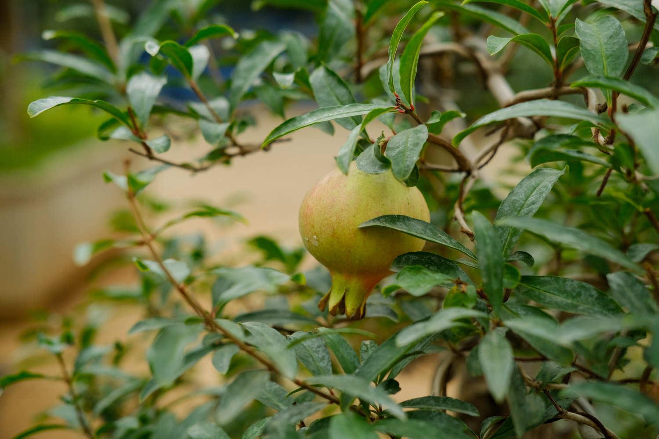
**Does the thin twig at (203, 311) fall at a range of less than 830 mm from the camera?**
Yes

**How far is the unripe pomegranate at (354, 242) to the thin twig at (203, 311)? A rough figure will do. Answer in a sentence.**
That's roughly 89 mm.

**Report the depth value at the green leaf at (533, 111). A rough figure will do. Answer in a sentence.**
The depth is 393 mm.

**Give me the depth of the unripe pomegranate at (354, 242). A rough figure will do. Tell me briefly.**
Roughly 439 mm from the viewpoint.

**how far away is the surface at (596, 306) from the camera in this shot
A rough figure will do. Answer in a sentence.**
The depth is 400 mm.

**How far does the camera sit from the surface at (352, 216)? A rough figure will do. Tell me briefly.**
Around 437 mm.

